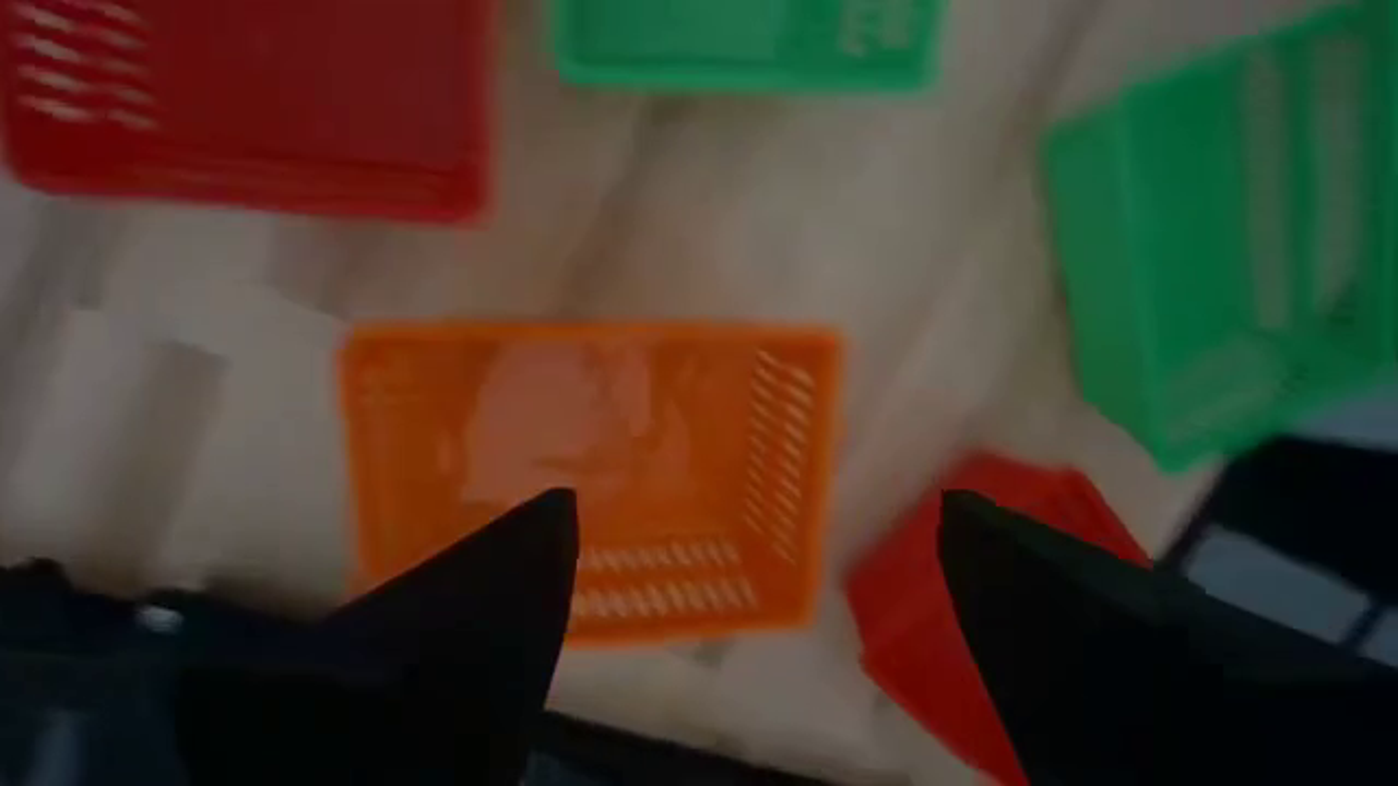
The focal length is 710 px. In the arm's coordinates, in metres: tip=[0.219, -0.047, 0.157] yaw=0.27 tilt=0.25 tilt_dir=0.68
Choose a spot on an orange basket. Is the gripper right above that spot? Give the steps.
Orange basket: pixel (662, 415)
Going straight down, the gripper lands at: (630, 344)
Gap right in the image ≈ 0.012 m
Gap up in the image ≈ -0.029 m
Image right, in the arm's axes = (cos(yaw), sin(yaw)) = (cos(0.27), sin(0.27)) = (0.964, 0.267)
Image up, in the arm's axes = (-sin(yaw), cos(yaw)) = (-0.267, 0.964)
Move = gap right × image right + gap up × image up = 0.012 × (0.964, 0.267) + (-0.029) × (-0.267, 0.964) = (0.019, -0.025) m
Target = tip + move = (0.219, -0.047) + (0.019, -0.025) = (0.238, -0.072) m
Distance to move = √(0.019² + (-0.025)²) = 0.031 m
Lined up (within 0.02 m)? 0.031 ≥ 0.02, so no
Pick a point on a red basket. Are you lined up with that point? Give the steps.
Red basket: pixel (920, 664)
Going straight down, the gripper lands at: (630, 344)
Gap right in the image ≈ 0.121 m
Gap up in the image ≈ -0.144 m
Image right, in the arm's axes = (cos(yaw), sin(yaw)) = (cos(0.27), sin(0.27)) = (0.964, 0.267)
Image up, in the arm's axes = (-sin(yaw), cos(yaw)) = (-0.267, 0.964)
Move = gap right × image right + gap up × image up = 0.121 × (0.964, 0.267) + (-0.144) × (-0.267, 0.964) = (0.155, -0.107) m
Target = tip + move = (0.219, -0.047) + (0.155, -0.107) = (0.374, -0.154) m
Distance to move = √(0.155² + (-0.107)²) = 0.188 m
Lined up (within 0.02 m)? 0.188 ≥ 0.02, so no
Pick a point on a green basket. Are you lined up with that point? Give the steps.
Green basket: pixel (1219, 177)
Going straight down, the gripper lands at: (630, 344)
Gap right in the image ≈ 0.258 m
Gap up in the image ≈ 0.063 m
Image right, in the arm's axes = (cos(yaw), sin(yaw)) = (cos(0.27), sin(0.27)) = (0.964, 0.267)
Image up, in the arm's axes = (-sin(yaw), cos(yaw)) = (-0.267, 0.964)
Move = gap right × image right + gap up × image up = 0.258 × (0.964, 0.267) + 0.063 × (-0.267, 0.964) = (0.232, 0.130) m
Target = tip + move = (0.219, -0.047) + (0.232, 0.130) = (0.451, 0.083) m
Distance to move = √(0.232² + 0.130²) = 0.266 m
Lined up (within 0.02 m)? 0.266 ≥ 0.02, so no
